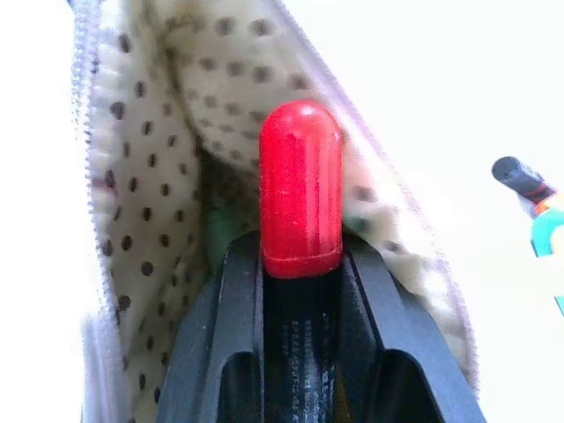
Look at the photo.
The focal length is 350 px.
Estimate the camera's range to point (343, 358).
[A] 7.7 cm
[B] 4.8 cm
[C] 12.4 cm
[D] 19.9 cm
[A] 7.7 cm
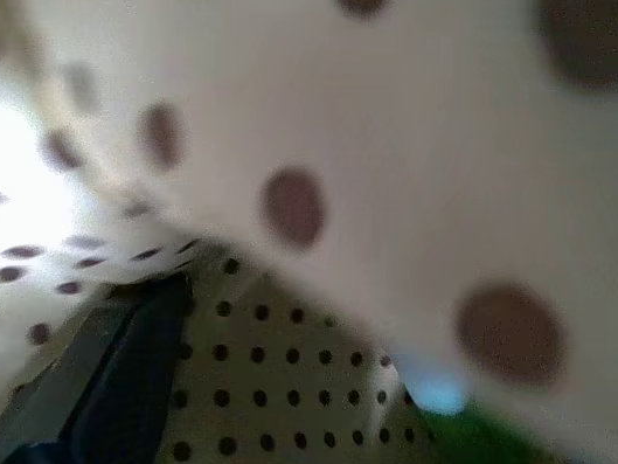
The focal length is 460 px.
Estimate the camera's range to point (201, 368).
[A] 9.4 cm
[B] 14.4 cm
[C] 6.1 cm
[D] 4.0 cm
[A] 9.4 cm
